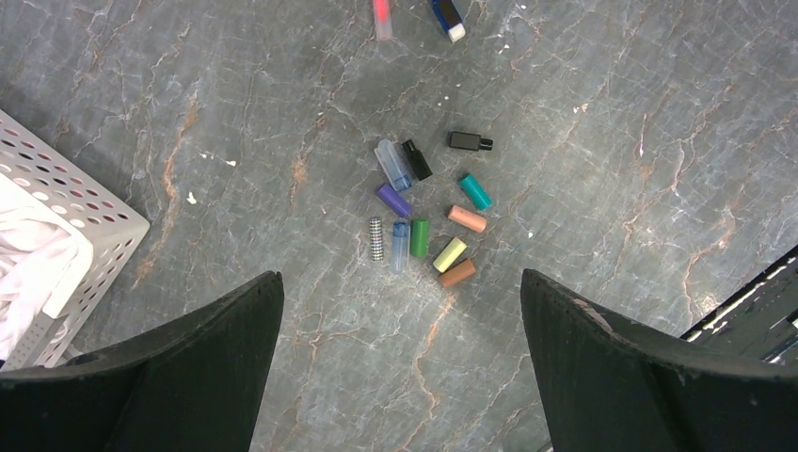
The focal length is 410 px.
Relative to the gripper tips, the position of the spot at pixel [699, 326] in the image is lower.
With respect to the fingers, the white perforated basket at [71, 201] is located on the left.
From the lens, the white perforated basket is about 29.3 centimetres away.
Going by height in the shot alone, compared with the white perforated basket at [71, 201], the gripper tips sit lower.
